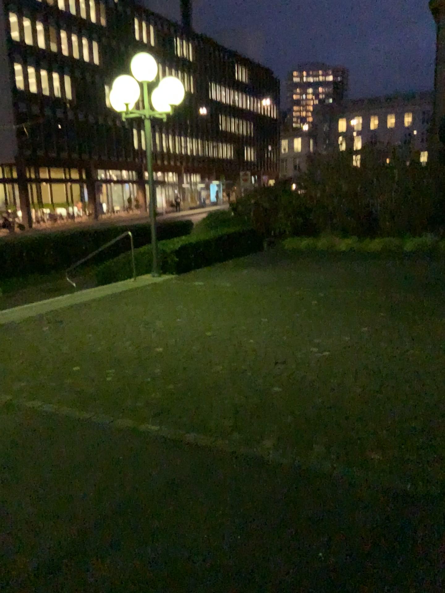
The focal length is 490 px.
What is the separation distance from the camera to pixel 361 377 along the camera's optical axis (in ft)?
13.2

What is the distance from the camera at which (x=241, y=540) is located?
2.26 metres

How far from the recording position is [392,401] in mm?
3582

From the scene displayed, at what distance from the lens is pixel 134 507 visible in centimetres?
253

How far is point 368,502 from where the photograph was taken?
8.10ft

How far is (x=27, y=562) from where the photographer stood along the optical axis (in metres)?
2.17

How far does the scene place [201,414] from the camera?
11.5ft

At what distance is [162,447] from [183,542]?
0.87m

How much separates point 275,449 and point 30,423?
5.73ft

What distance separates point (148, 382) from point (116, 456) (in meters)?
1.16

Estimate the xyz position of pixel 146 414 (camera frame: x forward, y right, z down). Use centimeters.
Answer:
(356, -54, 90)

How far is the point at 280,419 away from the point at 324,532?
1.16m

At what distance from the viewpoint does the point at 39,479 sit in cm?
280

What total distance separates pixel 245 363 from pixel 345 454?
5.46ft

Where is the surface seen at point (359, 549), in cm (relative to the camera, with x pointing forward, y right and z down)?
(216, 60, 113)

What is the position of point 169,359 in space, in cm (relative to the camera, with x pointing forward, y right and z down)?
(467, -49, 65)

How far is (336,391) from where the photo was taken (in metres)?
3.80
